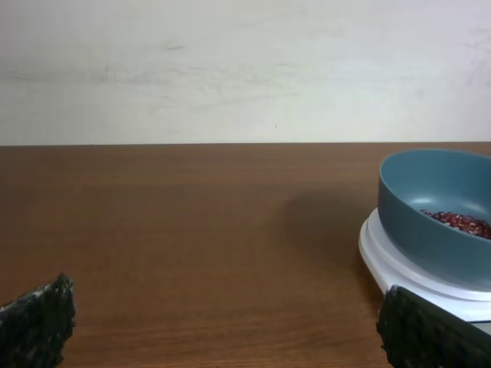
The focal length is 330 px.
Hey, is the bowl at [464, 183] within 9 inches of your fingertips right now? Nope
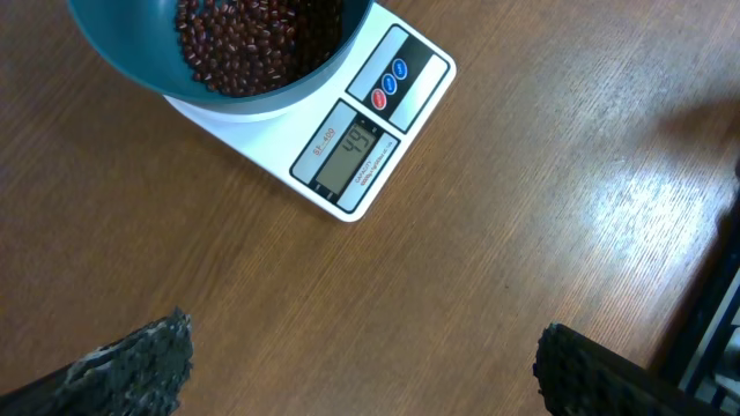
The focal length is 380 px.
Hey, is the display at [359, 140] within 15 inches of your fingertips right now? Yep
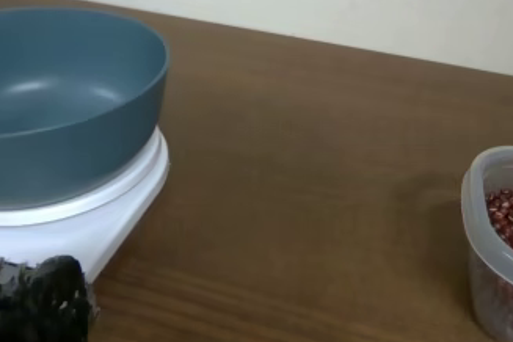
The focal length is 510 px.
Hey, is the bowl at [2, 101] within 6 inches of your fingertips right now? Nope
